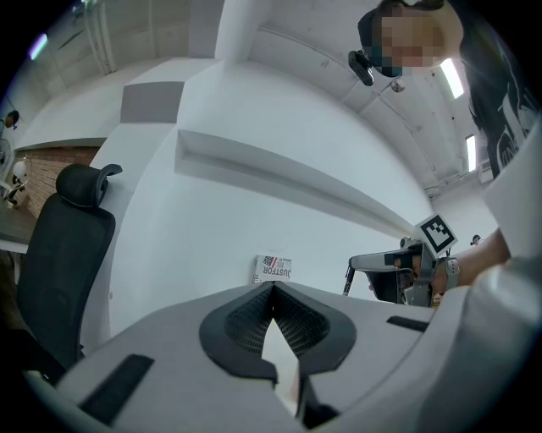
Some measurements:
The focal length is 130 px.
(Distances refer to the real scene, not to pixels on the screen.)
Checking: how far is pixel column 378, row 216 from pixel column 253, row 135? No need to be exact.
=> ~129 cm
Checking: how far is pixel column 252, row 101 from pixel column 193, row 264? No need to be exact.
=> ~103 cm
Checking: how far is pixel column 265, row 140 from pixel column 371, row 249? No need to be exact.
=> ~112 cm
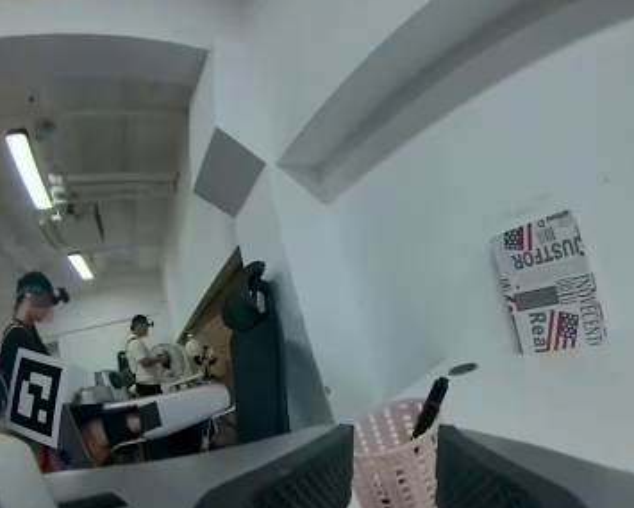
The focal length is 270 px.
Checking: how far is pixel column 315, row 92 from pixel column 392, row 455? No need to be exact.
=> ~84 cm
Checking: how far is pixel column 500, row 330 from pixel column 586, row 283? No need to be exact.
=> ~21 cm
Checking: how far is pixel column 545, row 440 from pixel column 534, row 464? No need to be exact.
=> ~24 cm
